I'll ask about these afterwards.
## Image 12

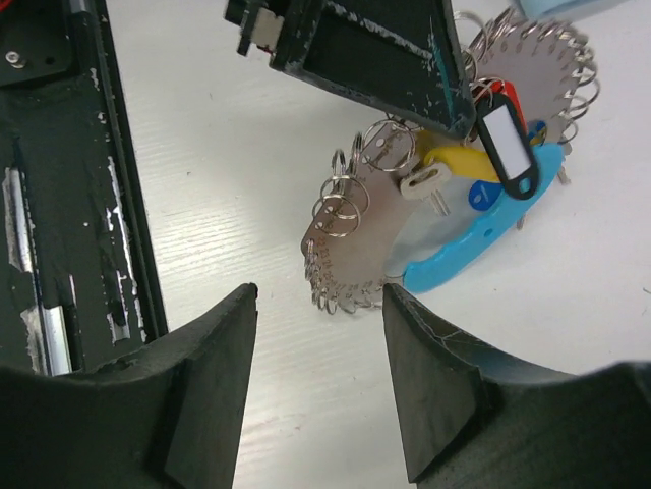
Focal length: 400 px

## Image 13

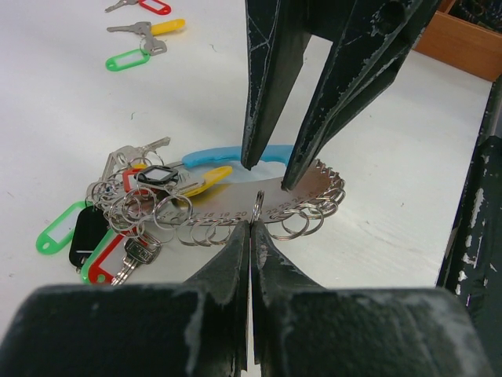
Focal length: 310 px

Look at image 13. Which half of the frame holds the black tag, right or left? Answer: Left
